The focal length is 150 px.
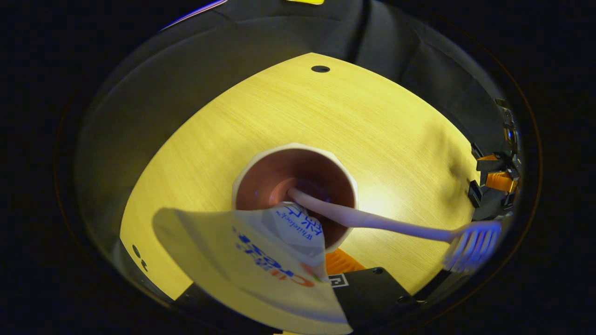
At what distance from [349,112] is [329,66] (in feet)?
0.808

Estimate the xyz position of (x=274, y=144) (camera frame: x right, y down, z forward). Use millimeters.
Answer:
(-36, -50, 241)

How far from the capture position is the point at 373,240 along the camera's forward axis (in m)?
0.174

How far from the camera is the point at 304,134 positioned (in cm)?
24.6

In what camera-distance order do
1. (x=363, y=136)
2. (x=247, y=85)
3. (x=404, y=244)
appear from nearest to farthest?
1. (x=404, y=244)
2. (x=363, y=136)
3. (x=247, y=85)

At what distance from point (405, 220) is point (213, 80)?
490mm

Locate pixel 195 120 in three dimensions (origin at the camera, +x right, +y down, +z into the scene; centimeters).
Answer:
(-24.2, -13.7, 27.7)

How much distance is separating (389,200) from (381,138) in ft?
0.417

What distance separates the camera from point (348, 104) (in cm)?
27.3

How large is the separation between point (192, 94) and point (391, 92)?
499mm

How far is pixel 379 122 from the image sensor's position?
0.252 meters

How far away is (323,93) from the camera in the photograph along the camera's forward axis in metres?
0.288

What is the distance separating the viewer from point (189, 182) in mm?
221

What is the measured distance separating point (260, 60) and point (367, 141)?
1.171 feet

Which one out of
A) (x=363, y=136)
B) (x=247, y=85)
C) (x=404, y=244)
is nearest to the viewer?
(x=404, y=244)

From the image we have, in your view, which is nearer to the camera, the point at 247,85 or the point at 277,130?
the point at 277,130

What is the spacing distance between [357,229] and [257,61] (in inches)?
18.60

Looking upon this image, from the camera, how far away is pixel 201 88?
231 millimetres

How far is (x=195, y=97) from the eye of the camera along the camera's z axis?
239mm

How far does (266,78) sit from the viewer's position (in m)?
0.321

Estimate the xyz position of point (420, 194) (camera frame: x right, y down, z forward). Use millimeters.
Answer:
(218, 48, 192)

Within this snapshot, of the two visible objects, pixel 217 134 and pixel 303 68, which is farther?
pixel 303 68

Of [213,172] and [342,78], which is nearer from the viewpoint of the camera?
[213,172]
